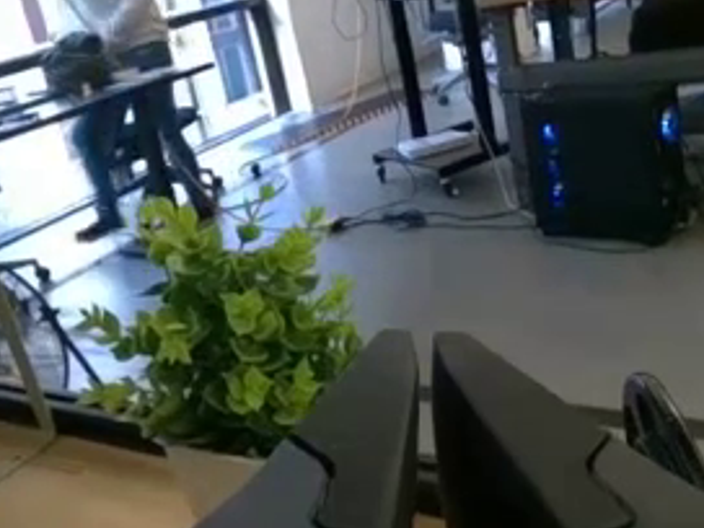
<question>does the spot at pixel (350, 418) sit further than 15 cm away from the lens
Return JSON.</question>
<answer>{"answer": false}</answer>
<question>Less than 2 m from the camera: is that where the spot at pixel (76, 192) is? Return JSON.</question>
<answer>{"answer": false}</answer>
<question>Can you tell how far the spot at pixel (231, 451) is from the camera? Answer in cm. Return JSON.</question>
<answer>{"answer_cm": 34.3}</answer>
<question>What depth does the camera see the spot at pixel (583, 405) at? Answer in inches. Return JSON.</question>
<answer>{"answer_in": 79.7}</answer>
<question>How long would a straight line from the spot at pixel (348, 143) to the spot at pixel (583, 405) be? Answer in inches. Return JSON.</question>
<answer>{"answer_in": 122.8}</answer>
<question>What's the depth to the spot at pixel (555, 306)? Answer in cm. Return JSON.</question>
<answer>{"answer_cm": 253.4}</answer>
